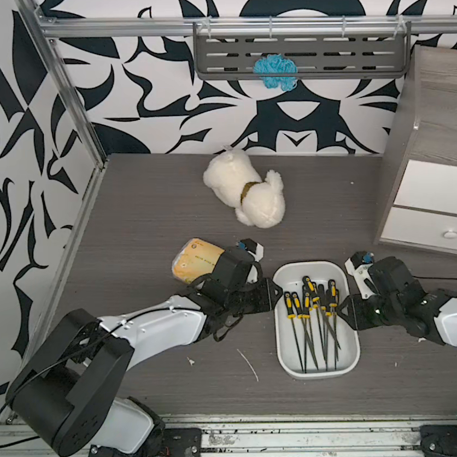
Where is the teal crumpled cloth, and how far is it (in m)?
(278, 70), 0.928 m
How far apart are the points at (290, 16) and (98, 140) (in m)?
0.663
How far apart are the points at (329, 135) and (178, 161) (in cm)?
45.5
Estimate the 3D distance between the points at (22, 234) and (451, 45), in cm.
109.3
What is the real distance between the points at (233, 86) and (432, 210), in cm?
59.2
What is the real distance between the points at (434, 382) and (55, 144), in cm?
103.2
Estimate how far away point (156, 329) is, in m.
0.546
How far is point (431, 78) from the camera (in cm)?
92.4
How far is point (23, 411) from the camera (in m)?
0.436
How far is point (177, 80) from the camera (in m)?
1.071
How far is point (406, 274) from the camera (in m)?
0.706
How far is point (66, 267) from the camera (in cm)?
104.2
